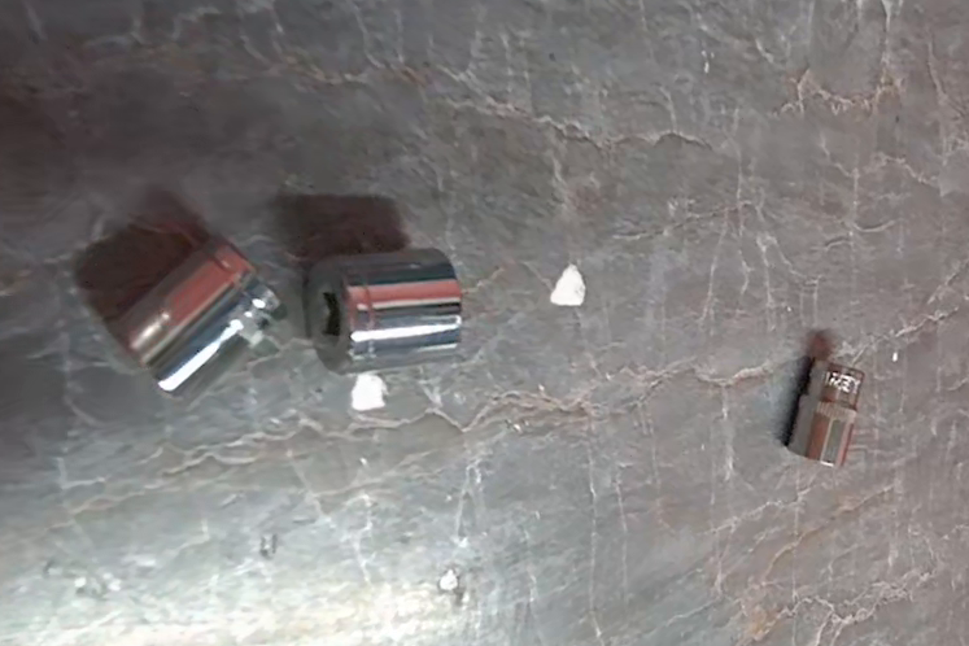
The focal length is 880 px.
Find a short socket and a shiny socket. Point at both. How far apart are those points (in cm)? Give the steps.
Short socket: at (188, 331), depth ≈ 13.0 cm
Shiny socket: at (379, 299), depth ≈ 14.4 cm
Gap across the image ≈ 2.5 cm
Depth gap = 14.4 - 13.0 = 1.4 cm
Distance = √(gap across the image² + depth gap²) = √(2.5² + 1.4²) = 2.9 cm
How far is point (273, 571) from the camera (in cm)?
16.1
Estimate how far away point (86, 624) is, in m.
0.143
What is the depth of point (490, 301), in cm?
17.8
